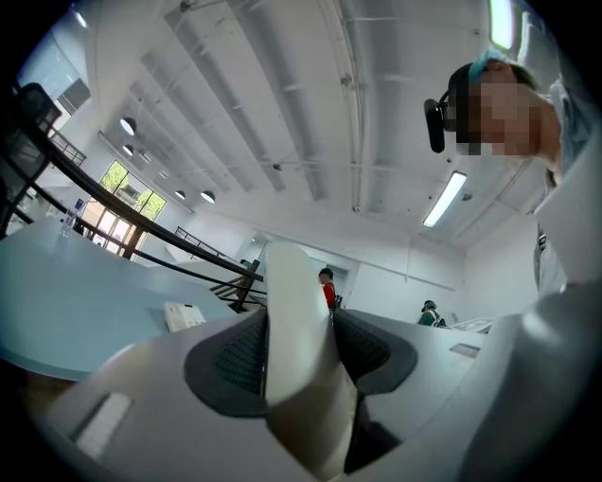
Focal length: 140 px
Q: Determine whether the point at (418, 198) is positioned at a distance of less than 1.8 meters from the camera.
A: no
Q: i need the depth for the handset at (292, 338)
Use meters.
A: 0.08 meters
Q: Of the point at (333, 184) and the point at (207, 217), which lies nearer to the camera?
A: the point at (333, 184)
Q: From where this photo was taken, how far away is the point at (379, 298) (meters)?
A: 2.68 meters
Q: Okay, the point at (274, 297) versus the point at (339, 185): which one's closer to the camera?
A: the point at (274, 297)
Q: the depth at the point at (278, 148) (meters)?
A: 3.19 meters
